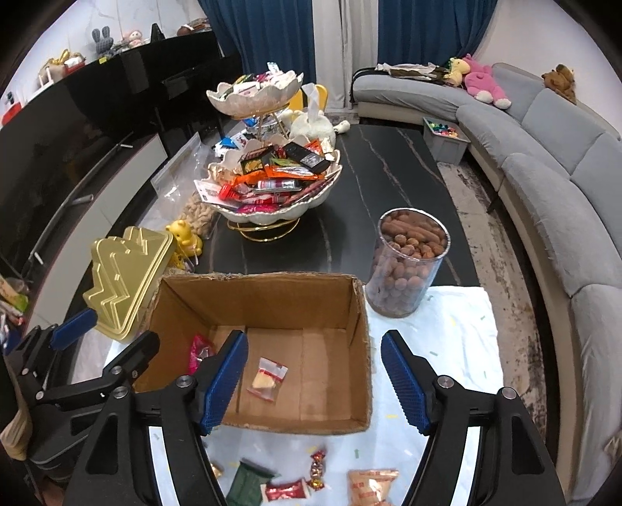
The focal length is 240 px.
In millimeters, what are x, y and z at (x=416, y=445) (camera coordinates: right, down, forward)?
(142, 246, 242)

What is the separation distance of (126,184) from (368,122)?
1694 mm

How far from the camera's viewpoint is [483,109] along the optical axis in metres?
1.060

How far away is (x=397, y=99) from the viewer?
4.129ft

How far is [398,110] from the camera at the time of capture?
52.53 inches

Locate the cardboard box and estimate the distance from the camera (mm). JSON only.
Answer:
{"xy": [264, 350], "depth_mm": 338}

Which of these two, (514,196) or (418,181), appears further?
(514,196)

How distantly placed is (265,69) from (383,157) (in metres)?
2.049

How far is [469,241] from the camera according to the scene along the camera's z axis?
3.093ft

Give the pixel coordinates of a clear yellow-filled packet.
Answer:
(268, 377)

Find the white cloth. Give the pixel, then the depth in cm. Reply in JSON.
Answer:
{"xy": [446, 343], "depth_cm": 32.4}

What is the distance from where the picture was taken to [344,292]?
0.259m

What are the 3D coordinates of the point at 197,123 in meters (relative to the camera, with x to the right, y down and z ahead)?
(-1.026, -1.260, 1.640)

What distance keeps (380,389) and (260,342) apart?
0.623 ft

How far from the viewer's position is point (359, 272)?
1.373ft

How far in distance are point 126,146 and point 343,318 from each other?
1.747 meters

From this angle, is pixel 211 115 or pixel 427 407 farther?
pixel 211 115

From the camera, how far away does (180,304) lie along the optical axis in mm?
286

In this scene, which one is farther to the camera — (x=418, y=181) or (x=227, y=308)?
(x=418, y=181)

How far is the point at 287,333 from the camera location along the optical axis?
351mm
